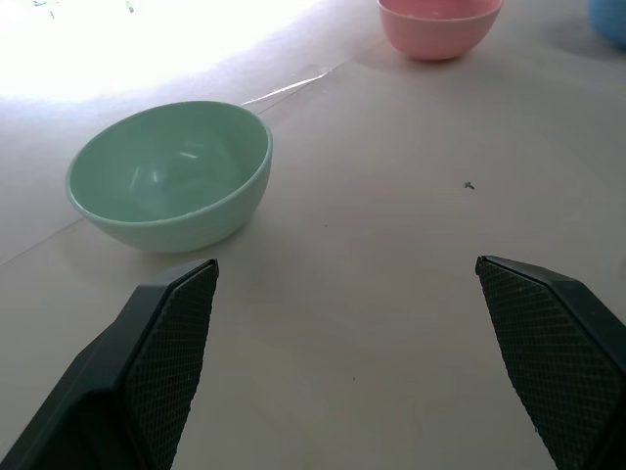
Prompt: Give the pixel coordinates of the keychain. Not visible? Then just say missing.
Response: missing

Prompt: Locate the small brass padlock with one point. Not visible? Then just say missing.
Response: missing

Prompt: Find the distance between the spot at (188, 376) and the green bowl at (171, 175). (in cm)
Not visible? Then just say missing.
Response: 23.4

